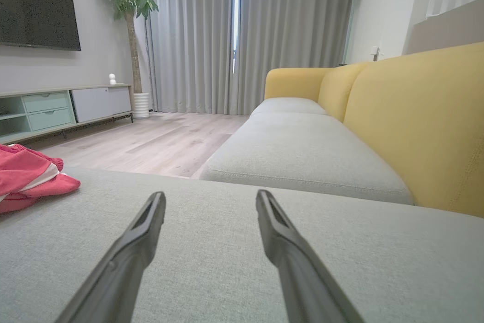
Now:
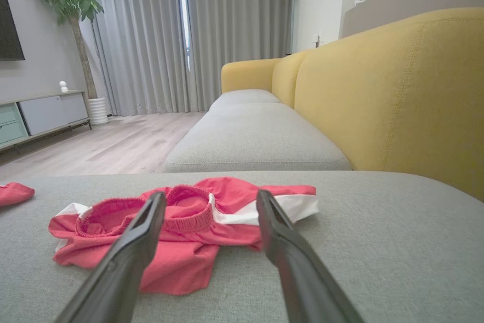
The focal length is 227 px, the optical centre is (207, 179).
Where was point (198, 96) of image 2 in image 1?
[239, 99]
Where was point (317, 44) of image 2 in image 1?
[376, 57]
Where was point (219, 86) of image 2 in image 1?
[261, 91]
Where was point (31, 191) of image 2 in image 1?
[77, 183]
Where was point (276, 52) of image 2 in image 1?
[326, 61]
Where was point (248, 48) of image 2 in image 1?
[297, 54]
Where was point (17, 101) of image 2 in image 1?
[69, 89]
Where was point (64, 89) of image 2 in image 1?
[112, 82]
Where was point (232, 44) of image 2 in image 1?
[281, 49]
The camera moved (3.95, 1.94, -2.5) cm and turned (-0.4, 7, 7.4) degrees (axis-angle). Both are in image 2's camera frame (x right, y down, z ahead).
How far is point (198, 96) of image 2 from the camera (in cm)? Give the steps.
In image 1: (239, 99)
Lens distortion: small
Corrected for the turn = (239, 99) rotated by (0.4, -7, -7.4) degrees = (201, 96)
Shift in x = 201 - 198 = 3 px, too small to triangulate
Depth by eye ~ 363.9 cm
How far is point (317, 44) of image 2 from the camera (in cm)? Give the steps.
In image 1: (376, 57)
Lens distortion: too large to triangulate
Depth by eye ~ 195.0 cm
